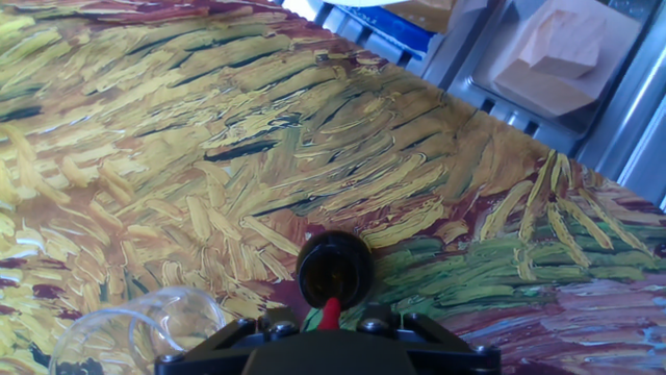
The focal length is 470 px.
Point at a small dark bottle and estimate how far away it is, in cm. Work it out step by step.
Location: (335, 273)
Endpoints: (296, 268), (372, 271)
Size in the image = √((372 - 296)² + (271 - 268)²) = 76 px
Physical size ≈ 5.2 cm
Distance = focal length × physical size / size in the image = 470 × 5.2 / 76 = 32.2 cm
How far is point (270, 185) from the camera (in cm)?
39.8
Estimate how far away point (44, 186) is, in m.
0.407
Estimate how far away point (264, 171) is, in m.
0.399
